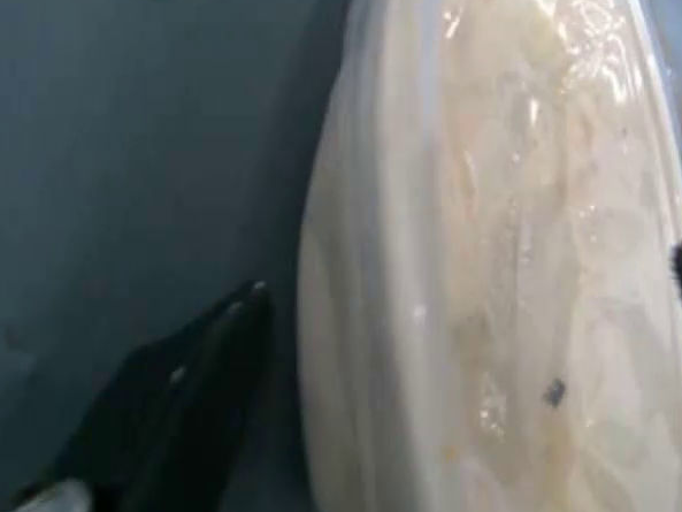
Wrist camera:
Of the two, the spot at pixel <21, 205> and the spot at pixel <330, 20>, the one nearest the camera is the spot at pixel <21, 205>.
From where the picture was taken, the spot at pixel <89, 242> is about 102 mm away.
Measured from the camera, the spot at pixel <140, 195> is 111 mm away.
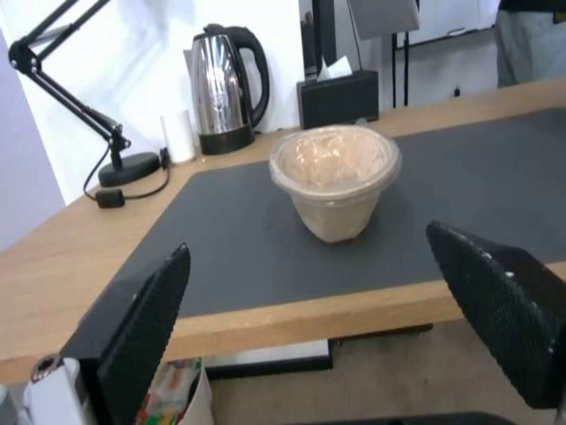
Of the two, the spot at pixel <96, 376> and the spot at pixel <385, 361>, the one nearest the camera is the spot at pixel <96, 376>.
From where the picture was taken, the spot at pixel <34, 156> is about 872 mm away.
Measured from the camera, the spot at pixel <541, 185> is 342 mm away.
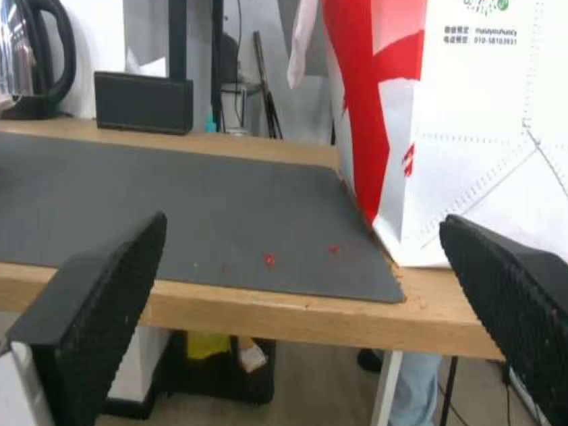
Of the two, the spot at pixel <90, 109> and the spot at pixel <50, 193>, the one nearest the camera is the spot at pixel <50, 193>.
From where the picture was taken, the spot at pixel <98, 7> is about 788 mm away.
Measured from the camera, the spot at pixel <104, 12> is 791 mm away.
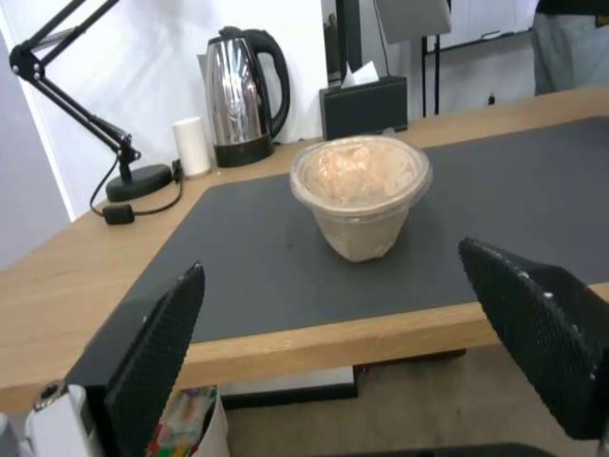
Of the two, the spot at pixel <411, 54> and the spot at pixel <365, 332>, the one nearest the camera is the spot at pixel <365, 332>.
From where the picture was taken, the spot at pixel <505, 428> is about 994 mm away.
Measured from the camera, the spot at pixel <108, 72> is 820 mm away.
